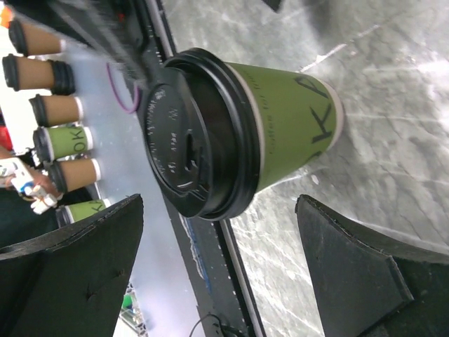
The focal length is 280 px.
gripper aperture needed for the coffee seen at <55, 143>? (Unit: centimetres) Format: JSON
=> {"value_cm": 7.2}
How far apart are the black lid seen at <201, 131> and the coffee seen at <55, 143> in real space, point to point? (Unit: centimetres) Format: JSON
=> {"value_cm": 67.5}
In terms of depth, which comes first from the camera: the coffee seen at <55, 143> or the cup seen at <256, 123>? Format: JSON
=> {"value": "cup"}
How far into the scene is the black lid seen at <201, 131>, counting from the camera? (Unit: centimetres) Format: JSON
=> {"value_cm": 11.7}
